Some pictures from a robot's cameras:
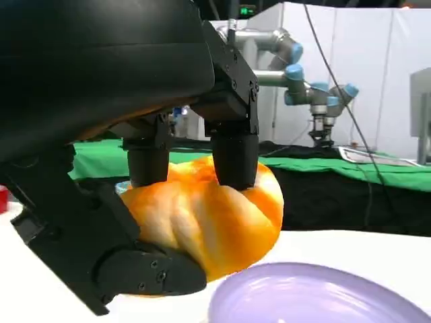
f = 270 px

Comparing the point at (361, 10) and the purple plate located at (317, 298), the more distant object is the point at (361, 10).
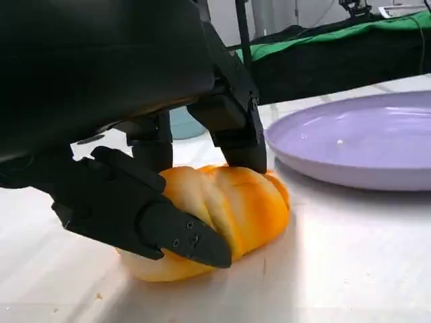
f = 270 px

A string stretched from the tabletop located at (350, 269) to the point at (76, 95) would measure 13 cm.
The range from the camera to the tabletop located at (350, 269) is 12 cm.
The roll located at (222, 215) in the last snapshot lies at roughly 12 cm from the camera.
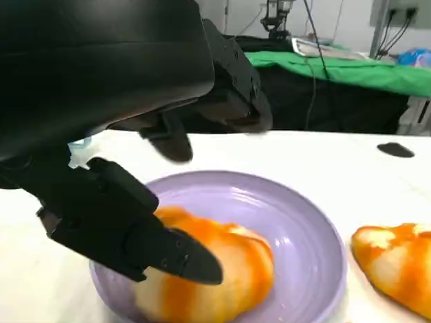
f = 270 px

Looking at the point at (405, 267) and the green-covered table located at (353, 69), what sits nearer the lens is the point at (405, 267).
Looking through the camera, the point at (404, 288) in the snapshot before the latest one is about 11 cm away.
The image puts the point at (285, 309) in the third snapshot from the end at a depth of 27 cm.
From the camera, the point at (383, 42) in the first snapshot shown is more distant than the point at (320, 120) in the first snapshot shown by 70 cm.
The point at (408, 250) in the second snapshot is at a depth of 13 cm.
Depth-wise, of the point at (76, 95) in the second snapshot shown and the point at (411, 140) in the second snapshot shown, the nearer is the point at (76, 95) in the second snapshot shown.
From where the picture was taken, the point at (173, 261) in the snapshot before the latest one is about 12 cm away.
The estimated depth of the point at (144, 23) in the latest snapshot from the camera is 7 cm.
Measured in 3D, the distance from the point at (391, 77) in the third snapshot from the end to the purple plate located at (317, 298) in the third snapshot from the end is 213 cm.
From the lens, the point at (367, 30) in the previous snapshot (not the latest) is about 66 cm away.
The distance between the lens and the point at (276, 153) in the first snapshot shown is 104 cm.
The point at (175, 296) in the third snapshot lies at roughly 15 cm from the camera.
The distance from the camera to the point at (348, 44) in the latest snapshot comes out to 187 cm.
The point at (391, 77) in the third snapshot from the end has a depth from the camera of 191 cm.
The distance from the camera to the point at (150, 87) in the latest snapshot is 7 cm.
